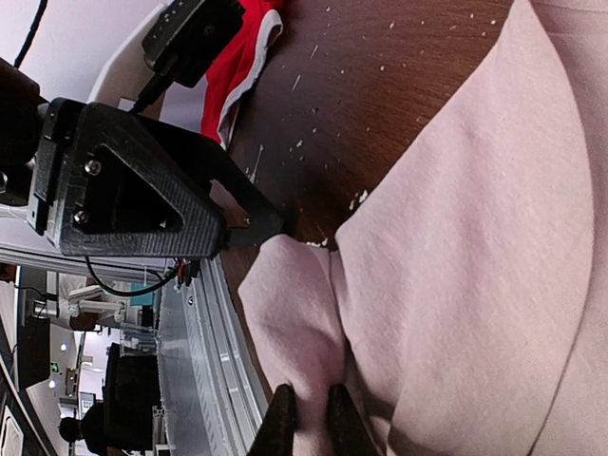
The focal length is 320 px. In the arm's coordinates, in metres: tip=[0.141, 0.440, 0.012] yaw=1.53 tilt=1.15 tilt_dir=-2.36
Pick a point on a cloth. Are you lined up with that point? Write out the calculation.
Cloth: at (461, 292)
Where the gripper would land if lowered straight down: (327, 396)
Gap right in the picture ~ 0.049 m
Gap up in the picture ~ 0.031 m
Picture right, in the arm's axes = (cos(yaw), sin(yaw)) = (cos(1.53), sin(1.53)) = (0.041, 0.999)
Picture up, in the arm's axes = (-sin(yaw), cos(yaw)) = (-0.999, 0.041)
Move = gap right * picture right + gap up * picture up = 0.049 * (0.041, 0.999) + 0.031 * (-0.999, 0.041) = (-0.029, 0.050) m
Goal = tip + move = (0.141, 0.440) + (-0.029, 0.050) = (0.112, 0.490) m
Length of the move = sqrt((-0.029)**2 + 0.050**2) = 0.058 m
Lined up (within 0.02 m)? 0.058 >= 0.02, so no
